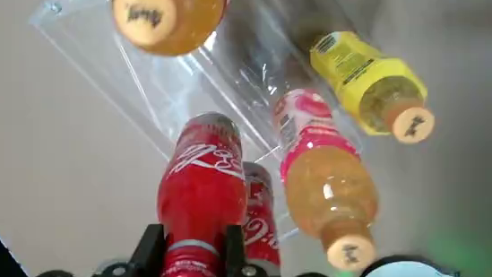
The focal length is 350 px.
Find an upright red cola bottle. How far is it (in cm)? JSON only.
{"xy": [204, 186], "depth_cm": 17.2}
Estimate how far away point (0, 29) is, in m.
0.467
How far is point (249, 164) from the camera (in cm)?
34.3
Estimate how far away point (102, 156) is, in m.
0.543
